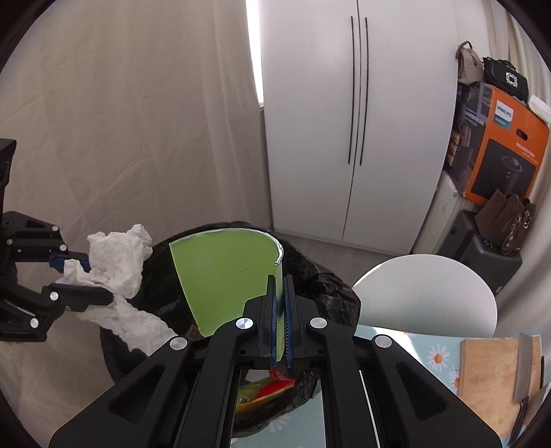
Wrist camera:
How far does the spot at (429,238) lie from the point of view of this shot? roughly 99.4 centimetres
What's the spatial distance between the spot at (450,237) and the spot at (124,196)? roughly 129.6 centimetres
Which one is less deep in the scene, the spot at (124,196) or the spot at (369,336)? the spot at (369,336)
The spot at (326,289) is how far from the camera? roughly 16.4 centimetres
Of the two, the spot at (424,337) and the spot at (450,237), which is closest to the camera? the spot at (424,337)
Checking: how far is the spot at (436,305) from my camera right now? roughly 30.8 centimetres
